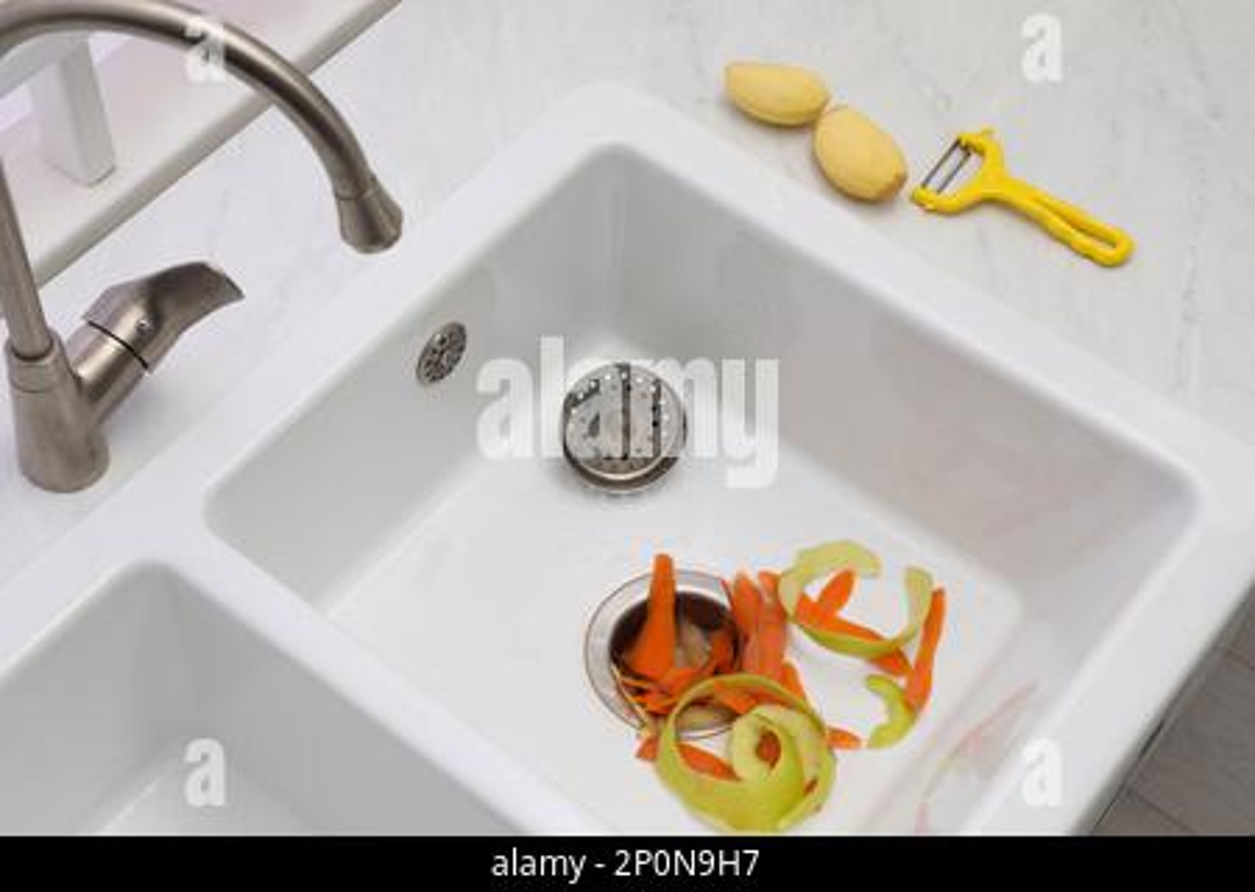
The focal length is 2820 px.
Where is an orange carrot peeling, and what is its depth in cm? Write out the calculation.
Position in the image: (927, 653)
Edges: (913, 709), (941, 589)
Apparent span = sqrt((941 - 913)**2 + (709 - 589)**2) = 123 px
Real span ~ 7.8 cm
Depth = focal length * real span / apparent span = 2820 * 7.8 / 123 = 178.8 cm
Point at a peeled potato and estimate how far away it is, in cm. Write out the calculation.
Position in the image: (776, 93)
Edges: (726, 79), (826, 107)
Apparent span = sqrt((826 - 726)**2 + (107 - 79)**2) = 104 px
Real span ~ 6.9 cm
Depth = focal length * real span / apparent span = 2820 * 6.9 / 104 = 187.1 cm
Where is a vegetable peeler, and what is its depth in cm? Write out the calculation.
Position in the image: (1019, 199)
Edges: (938, 163), (1130, 252)
Apparent span = sqrt((1130 - 938)**2 + (252 - 163)**2) = 212 px
Real span ~ 13.8 cm
Depth = focal length * real span / apparent span = 2820 * 13.8 / 212 = 183.6 cm
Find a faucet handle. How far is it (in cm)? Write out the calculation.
Position in the image: (160, 308)
Edges: (99, 330), (232, 282)
Apparent span = sqrt((232 - 99)**2 + (330 - 282)**2) = 141 px
Real span ~ 8.2 cm
Depth = focal length * real span / apparent span = 2820 * 8.2 / 141 = 164.0 cm
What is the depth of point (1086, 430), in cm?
175.6
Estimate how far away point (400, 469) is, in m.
1.836
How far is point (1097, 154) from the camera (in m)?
1.884
